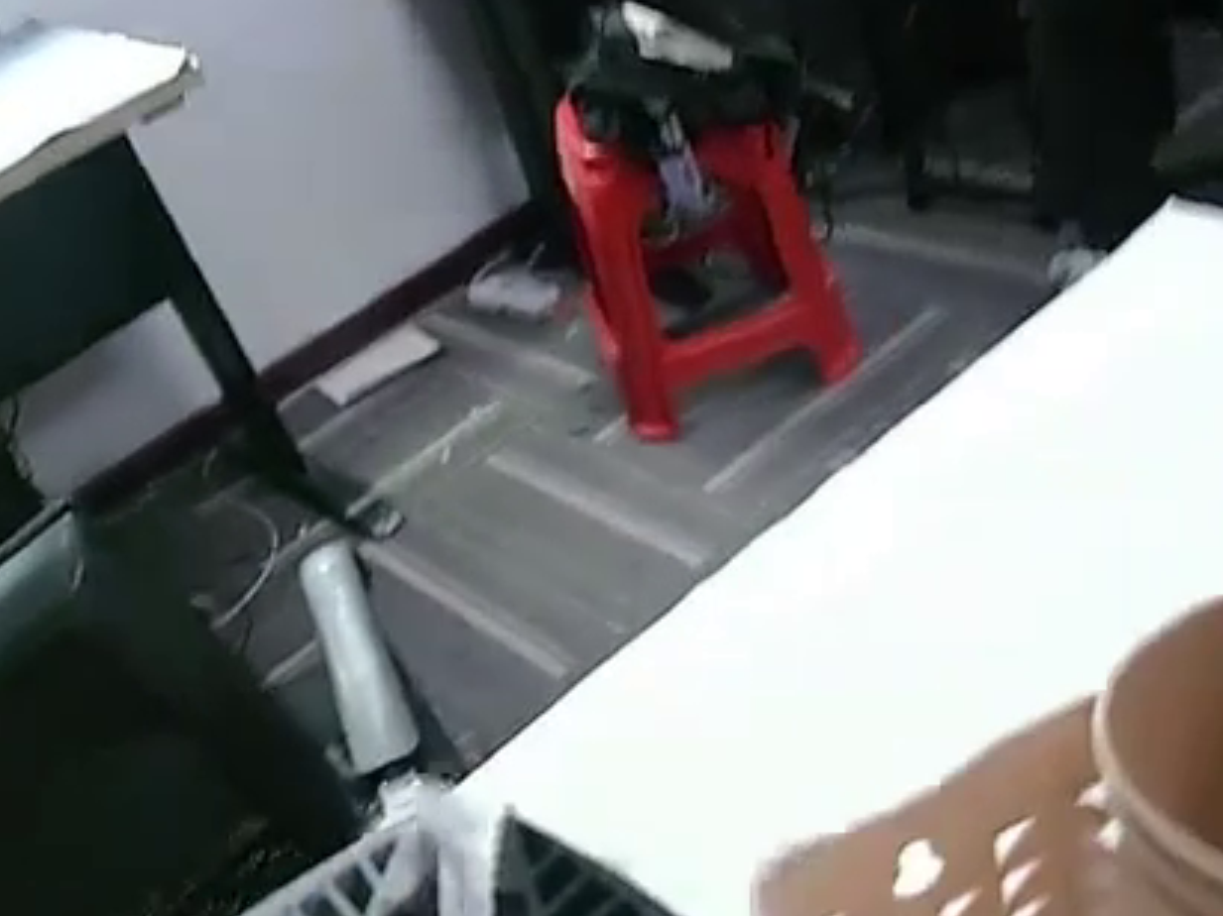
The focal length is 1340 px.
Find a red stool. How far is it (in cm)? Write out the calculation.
Position in the image: (745, 162)
Opposite edges: (590, 279), (806, 202)
Size in the image = √((806 − 590)² + (279 − 202)²) = 229 px
Real size ≈ 31.2 cm
Depth = focal length × real size ÷ size in the image = 1340 × 31.2 ÷ 229 = 182.6 cm
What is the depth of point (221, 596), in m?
2.052
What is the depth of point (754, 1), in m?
2.273
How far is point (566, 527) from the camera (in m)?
1.902
